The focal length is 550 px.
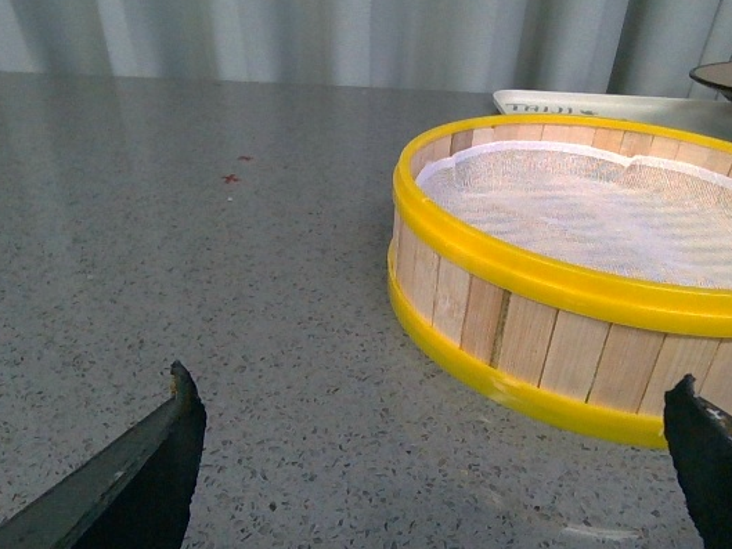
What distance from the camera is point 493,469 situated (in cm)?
19.2

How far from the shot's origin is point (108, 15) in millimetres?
684

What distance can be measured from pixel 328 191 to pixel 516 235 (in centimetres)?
16.5

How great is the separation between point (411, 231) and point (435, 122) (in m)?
0.39

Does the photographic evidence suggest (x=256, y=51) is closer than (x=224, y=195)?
No

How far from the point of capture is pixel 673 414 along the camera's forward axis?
96mm

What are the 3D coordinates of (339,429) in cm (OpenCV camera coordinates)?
(-1.0, 5.8, 20.6)

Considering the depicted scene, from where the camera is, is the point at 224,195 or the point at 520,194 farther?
the point at 224,195

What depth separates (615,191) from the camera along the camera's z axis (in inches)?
13.80

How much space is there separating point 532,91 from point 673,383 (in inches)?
22.76

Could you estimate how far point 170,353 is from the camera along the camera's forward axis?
0.24m

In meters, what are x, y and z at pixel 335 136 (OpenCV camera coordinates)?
(-0.029, -0.133, 0.536)

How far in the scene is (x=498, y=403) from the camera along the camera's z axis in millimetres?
220

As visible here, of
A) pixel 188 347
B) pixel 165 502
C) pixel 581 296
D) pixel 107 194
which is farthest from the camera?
pixel 107 194

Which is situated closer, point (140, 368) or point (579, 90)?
point (140, 368)

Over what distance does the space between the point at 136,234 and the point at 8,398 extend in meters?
0.15

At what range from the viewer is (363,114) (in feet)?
2.03

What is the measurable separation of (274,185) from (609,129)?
236 mm

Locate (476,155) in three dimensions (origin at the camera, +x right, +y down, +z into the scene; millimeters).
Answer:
(70, -75, 347)

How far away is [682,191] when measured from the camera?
33.9cm

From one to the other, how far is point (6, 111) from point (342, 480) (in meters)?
0.59

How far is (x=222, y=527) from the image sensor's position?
17.0cm

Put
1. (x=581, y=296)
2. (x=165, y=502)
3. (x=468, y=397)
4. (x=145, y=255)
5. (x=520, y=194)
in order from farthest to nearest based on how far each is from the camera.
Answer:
(x=520, y=194)
(x=145, y=255)
(x=468, y=397)
(x=581, y=296)
(x=165, y=502)
